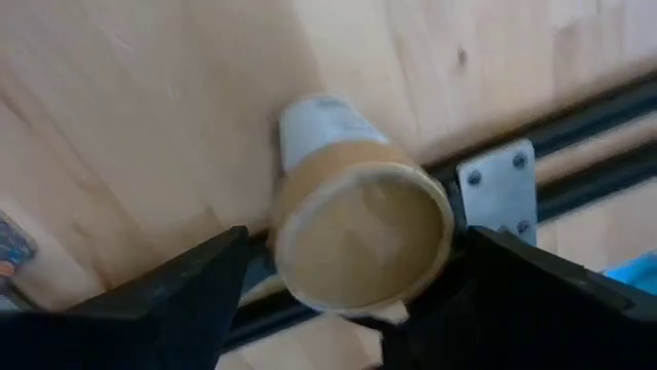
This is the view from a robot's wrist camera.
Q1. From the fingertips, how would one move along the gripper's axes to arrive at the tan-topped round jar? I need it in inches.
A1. left by 0.1 inches, up by 0.2 inches, back by 0.0 inches

